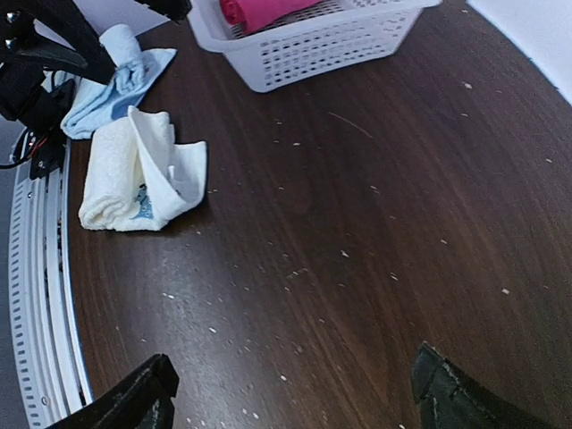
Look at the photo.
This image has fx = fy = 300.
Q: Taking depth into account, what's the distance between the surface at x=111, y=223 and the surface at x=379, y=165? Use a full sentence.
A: In the real scene, the surface at x=111, y=223 and the surface at x=379, y=165 are separated by 27.6 cm, point to point.
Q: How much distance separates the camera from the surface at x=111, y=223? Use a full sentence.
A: The range from the camera to the surface at x=111, y=223 is 27.4 cm.
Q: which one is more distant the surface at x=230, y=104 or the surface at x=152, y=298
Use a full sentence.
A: Ranking the surface at x=230, y=104 and the surface at x=152, y=298 by depth, the farther comes out as the surface at x=230, y=104.
